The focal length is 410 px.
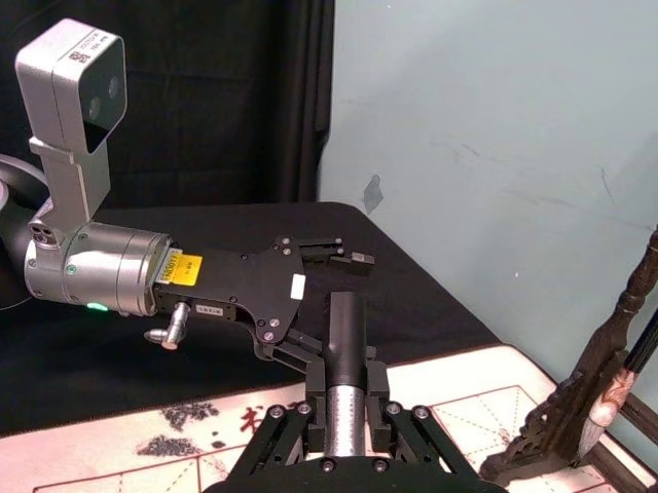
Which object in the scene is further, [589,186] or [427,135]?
[427,135]

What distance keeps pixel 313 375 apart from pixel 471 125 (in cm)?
42.3

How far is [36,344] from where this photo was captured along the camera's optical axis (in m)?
0.37

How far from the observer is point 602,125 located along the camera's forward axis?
1.107 feet

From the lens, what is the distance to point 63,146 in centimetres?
17.8

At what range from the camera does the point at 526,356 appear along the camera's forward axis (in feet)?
1.38

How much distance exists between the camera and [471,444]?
0.32 metres

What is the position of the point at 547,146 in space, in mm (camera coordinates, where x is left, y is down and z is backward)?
(-213, -97, -387)

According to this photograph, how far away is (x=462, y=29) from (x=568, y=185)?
24.0 cm

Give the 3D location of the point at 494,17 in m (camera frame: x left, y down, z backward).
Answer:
(-0.182, -0.249, -0.436)

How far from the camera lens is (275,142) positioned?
3.040ft

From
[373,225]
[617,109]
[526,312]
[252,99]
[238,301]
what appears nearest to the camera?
[238,301]

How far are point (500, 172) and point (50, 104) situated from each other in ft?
1.37

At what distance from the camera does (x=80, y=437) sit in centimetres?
29.6

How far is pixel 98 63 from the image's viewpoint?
0.16 meters

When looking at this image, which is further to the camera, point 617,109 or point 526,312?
point 526,312

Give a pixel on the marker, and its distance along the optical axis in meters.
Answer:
[346,327], 0.158 meters

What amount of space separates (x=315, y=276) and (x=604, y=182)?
327mm
